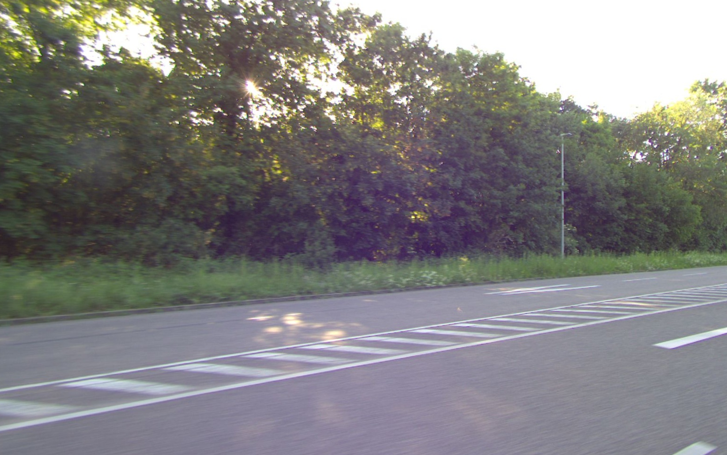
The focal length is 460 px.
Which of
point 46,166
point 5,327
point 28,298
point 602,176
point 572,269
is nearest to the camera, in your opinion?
point 5,327

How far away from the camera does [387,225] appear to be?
23.8 metres

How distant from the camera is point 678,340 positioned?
21.1 ft

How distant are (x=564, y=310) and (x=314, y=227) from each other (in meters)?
13.9

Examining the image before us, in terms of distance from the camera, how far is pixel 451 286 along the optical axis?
15477mm

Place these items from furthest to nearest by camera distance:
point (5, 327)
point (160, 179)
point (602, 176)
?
point (602, 176) > point (160, 179) > point (5, 327)

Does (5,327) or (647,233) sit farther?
(647,233)

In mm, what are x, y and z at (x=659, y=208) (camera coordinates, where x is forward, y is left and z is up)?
(37545, -25097, 1586)

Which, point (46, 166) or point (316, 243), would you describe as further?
point (316, 243)

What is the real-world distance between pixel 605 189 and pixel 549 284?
81.3 feet

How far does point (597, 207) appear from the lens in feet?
115

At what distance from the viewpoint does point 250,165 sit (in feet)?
67.0

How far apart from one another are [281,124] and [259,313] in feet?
48.1

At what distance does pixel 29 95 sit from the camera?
16050mm

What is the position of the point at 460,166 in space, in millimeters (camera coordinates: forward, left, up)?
(24712, -5260, 3171)

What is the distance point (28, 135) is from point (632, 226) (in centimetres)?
3926

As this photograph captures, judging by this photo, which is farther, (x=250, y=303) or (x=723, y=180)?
(x=723, y=180)

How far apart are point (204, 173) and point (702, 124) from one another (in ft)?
162

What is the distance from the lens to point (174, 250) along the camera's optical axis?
687 inches

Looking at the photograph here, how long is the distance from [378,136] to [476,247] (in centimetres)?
862

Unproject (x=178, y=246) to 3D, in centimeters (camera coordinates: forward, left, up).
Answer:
(1765, 681, -67)

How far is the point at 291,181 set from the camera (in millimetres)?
21021

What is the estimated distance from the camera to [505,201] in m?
27.9
